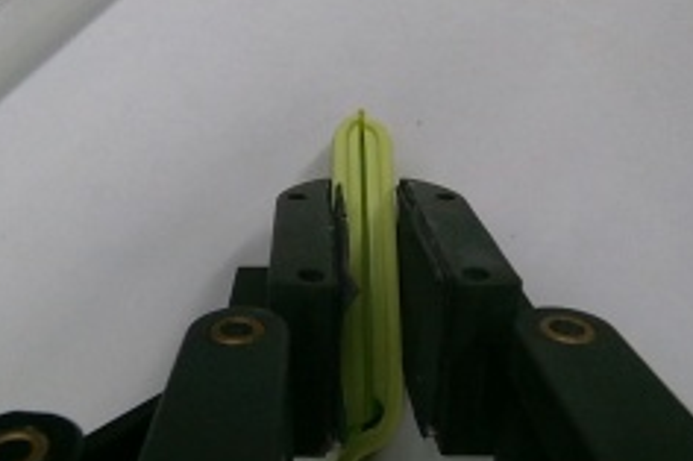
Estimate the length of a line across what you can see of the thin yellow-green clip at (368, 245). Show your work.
Actual size ≈ 5.4 cm
Opposite edges: (363, 457), (372, 122)
Size in pixels = √((372 − 363)² + (457 − 122)²) = 335 px
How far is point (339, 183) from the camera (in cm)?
10.1
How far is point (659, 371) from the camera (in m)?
0.104
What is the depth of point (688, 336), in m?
0.107
